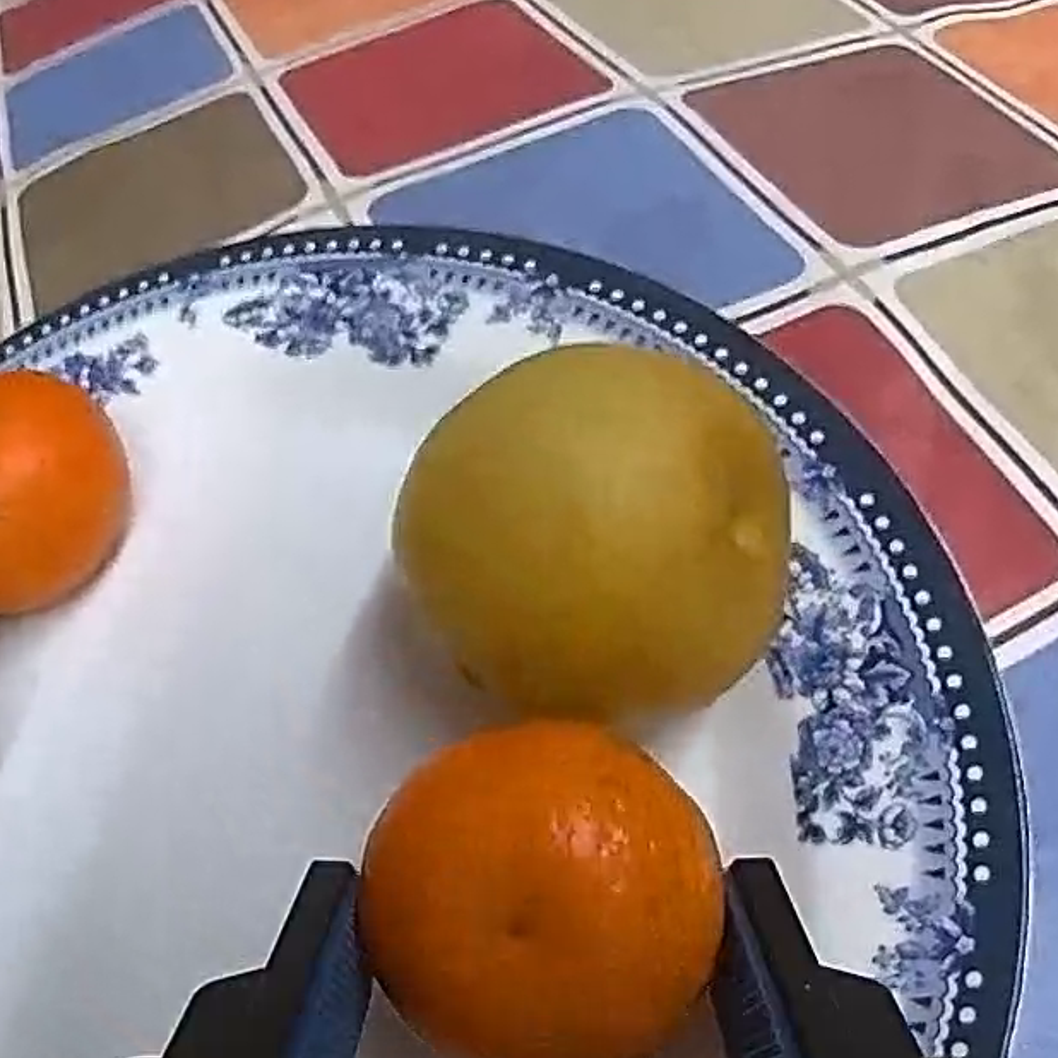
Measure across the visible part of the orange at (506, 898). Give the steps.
Actual span ≈ 3.7 cm
Endpoints: (358, 898), (721, 898)
Span in pixels = 721 − 358 = 363 px
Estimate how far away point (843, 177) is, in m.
0.200
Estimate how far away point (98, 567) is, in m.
0.162
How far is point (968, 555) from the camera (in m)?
0.153
